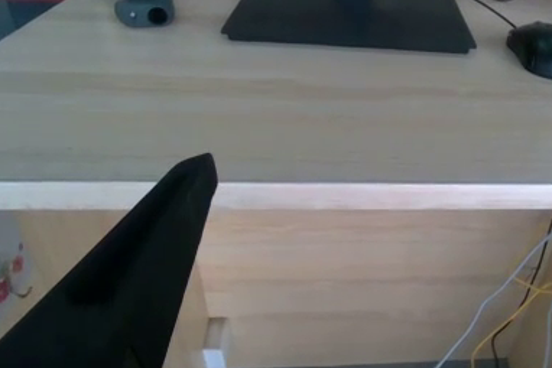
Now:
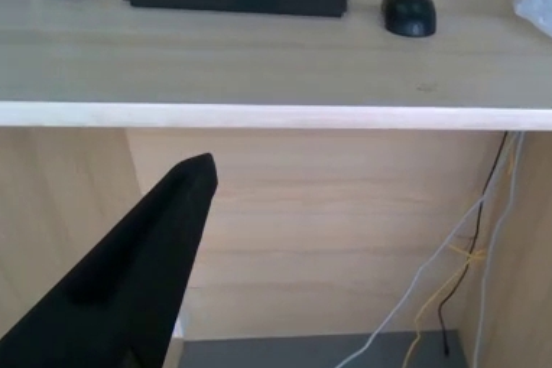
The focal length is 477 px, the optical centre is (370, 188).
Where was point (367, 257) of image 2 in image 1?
[422, 286]
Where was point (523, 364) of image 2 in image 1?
out of view
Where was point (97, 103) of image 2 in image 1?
[254, 184]
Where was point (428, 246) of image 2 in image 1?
[486, 274]
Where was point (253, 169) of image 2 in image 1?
hidden
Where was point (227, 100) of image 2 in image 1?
[409, 177]
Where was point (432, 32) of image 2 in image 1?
out of view
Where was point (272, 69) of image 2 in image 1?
[435, 129]
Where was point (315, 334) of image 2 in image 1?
[359, 362]
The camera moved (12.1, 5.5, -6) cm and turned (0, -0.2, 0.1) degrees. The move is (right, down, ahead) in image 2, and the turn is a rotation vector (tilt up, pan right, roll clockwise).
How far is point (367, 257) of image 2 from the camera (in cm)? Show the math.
Same point in image 1: (422, 286)
Lens distortion: small
Corrected for the turn = (422, 286) rotated by (0, 0.2, -0.1) degrees = (424, 286)
Shift in x = 424 - 367 = 57 px
Pixels from centre = 424 - 370 = 54 px
Depth = (focal length * move right - pixels from centre * move ahead) / shift = (477 * 12.1 - 54 * (-6)) / 57 = (5771.7 - (-324)) / 57 = 6095.7 / 57 = 106.9 cm
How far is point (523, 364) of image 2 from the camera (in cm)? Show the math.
Same point in image 1: out of view, so can't triangulate
Depth: about 91.1 cm
